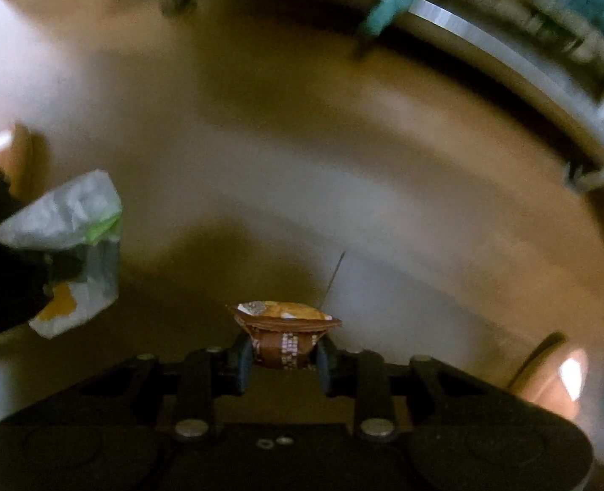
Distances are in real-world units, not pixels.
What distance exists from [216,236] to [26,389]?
39.2cm

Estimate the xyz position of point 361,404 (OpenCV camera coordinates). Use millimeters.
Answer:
(14, 37, 66)

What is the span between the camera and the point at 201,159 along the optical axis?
0.304 m

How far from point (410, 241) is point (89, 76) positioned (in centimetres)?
44.9

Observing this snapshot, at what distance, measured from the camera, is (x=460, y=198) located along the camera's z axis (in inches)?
11.98

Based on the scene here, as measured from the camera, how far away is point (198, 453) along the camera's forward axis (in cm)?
4.6

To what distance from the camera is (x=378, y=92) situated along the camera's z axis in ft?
1.003

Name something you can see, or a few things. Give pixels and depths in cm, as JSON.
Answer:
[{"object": "small brown-and-orange snack packet", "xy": [285, 335], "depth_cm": 13.1}]

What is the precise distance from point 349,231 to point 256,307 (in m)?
0.178

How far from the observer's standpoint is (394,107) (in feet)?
1.002

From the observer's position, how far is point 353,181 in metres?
0.304

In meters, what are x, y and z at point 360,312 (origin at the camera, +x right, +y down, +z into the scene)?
(0.057, 0.065, 0.302)

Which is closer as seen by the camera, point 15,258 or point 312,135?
point 15,258

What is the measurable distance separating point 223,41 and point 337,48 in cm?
13.1

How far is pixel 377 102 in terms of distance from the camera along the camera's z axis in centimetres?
30.6

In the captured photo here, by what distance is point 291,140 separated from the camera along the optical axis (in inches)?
12.00

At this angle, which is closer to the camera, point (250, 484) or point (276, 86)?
point (250, 484)

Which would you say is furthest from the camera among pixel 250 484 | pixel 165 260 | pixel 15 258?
pixel 165 260
